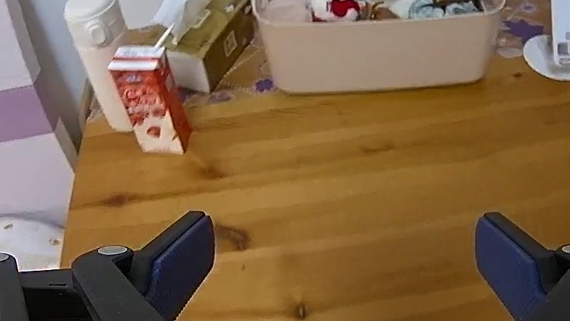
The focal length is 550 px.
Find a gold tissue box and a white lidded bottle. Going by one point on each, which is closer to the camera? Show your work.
Gold tissue box: pixel (213, 41), depth ≈ 66.6 cm
White lidded bottle: pixel (98, 45), depth ≈ 53.5 cm
Compare the depths: 53.5 < 66.6
Answer: white lidded bottle
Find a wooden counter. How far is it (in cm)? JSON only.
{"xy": [384, 183], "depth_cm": 57.0}
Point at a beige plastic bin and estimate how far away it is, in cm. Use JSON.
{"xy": [380, 52], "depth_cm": 60.8}
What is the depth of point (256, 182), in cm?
57.3
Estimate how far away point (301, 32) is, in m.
0.590
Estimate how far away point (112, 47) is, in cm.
54.8
